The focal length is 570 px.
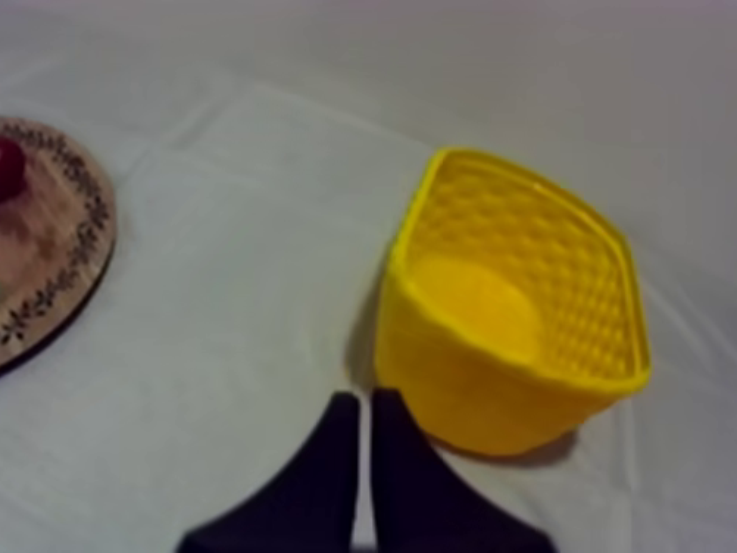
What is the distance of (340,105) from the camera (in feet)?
2.117

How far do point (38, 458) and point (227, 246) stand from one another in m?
0.221

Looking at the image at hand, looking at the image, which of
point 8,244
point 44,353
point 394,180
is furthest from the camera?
point 394,180

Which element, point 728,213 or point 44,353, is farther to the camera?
point 728,213

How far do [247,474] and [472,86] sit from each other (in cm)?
48.4

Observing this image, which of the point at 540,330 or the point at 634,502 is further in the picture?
the point at 540,330

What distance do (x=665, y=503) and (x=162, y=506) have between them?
0.367 metres

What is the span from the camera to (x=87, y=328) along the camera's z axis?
344 mm

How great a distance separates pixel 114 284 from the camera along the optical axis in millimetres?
376

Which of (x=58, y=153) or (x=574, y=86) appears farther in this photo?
(x=574, y=86)

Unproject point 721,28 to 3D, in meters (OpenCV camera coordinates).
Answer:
(0.399, -0.284, 0.516)

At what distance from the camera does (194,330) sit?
37.3cm

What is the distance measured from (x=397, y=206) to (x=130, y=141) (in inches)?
10.38

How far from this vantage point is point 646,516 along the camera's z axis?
1.214ft

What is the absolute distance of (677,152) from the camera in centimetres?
60.9

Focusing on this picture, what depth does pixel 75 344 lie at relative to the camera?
13.07 inches

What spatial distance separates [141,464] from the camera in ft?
0.964

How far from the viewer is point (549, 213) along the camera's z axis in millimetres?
469

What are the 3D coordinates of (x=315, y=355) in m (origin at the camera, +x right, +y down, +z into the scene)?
(-0.037, 0.054, 0.392)

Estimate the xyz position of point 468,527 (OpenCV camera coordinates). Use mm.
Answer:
(13, 34, 71)

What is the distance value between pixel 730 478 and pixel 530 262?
281mm

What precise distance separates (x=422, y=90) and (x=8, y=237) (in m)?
0.458

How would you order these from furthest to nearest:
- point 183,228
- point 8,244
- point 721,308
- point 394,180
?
point 721,308 → point 394,180 → point 183,228 → point 8,244
